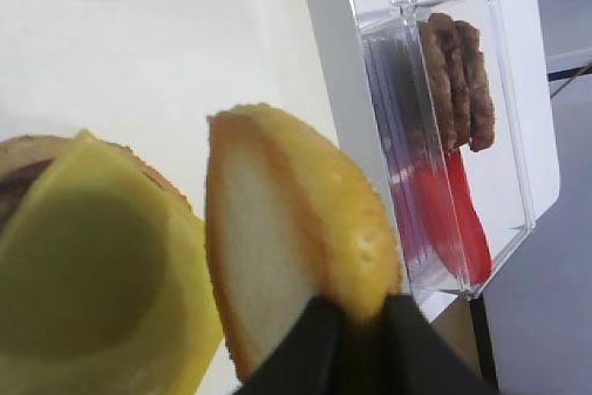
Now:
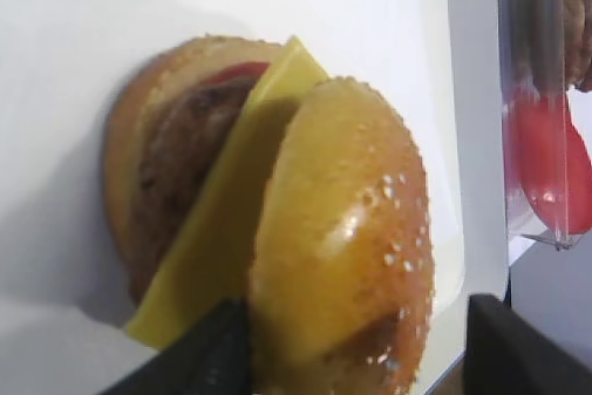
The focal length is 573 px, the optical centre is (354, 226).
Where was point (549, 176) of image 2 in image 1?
[447, 232]
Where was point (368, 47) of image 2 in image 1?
hidden
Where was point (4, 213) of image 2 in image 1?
out of view
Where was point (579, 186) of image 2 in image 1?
[473, 239]
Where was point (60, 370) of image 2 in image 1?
out of view
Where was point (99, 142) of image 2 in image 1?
out of view
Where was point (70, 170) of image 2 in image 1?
out of view
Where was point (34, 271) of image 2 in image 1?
out of view
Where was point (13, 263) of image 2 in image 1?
out of view
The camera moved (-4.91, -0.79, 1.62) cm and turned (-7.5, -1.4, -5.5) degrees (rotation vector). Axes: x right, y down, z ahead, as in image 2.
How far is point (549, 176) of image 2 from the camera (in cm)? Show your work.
Match in image 1: (447, 232)
Lens distortion: small
With the camera's turn undone = (447, 232) rotated by (7.5, 1.4, 5.5) degrees = (465, 166)
Shift in x = 465 - 549 = -84 px
Pixels from centre = 465 - 354 = 111 px
Depth = (focal length * move right - pixels from centre * move ahead) / shift = (573 * (-4.91) - 111 * 1.62) / (-84) = (-2813.43 - 179.82) / (-84) = -2993.25 / (-84) = 35.6 cm
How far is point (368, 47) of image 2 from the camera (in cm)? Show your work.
Match in image 1: hidden, so can't triangulate
Depth ≈ 26.0 cm
